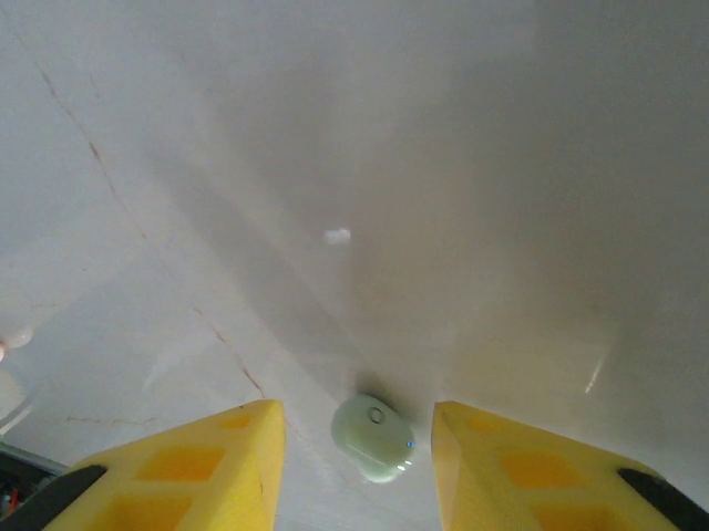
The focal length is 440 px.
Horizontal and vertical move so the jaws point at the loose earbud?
Right: 0.4 centimeters, down: 0.9 centimeters.

